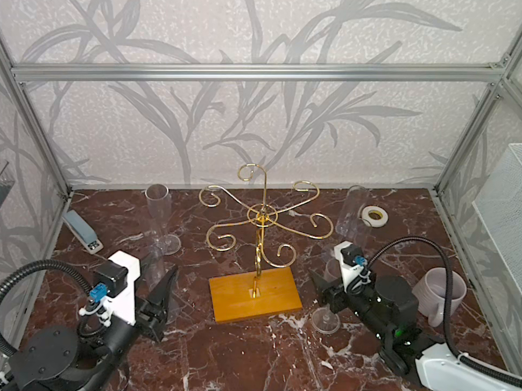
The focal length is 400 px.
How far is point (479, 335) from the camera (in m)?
0.936
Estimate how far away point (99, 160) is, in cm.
120.1
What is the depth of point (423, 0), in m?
0.865
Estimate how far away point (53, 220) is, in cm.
122.2
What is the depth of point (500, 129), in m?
1.019
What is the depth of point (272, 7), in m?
0.877
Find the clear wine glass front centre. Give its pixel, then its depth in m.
(348, 226), 1.001 m
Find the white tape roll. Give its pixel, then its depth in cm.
(380, 223), 115.1 cm
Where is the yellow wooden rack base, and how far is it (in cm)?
(234, 297), 97.7 cm
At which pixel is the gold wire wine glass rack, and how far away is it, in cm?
(219, 240), 110.8 cm
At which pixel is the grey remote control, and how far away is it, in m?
(87, 237), 1.060 m
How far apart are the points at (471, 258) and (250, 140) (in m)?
0.716
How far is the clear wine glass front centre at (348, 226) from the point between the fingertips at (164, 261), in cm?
57.6
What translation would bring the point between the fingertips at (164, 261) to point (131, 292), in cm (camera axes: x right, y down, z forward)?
-2.1, 2.7, -10.6
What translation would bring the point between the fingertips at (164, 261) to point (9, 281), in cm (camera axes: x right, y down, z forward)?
-10.5, -0.3, -21.4
